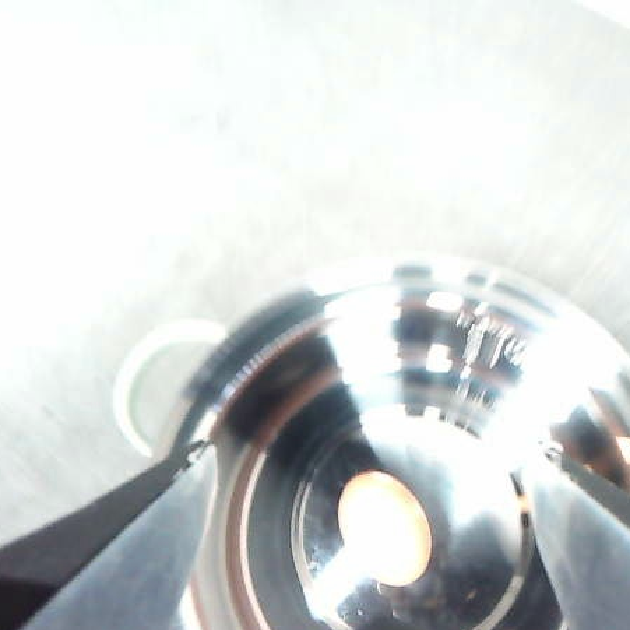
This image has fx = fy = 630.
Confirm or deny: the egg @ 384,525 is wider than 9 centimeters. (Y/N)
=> N.
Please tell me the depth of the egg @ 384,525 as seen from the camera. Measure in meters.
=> 0.362 meters.
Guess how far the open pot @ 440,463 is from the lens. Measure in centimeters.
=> 36.9 centimeters.
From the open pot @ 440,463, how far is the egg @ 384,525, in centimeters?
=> 4.8 centimeters.
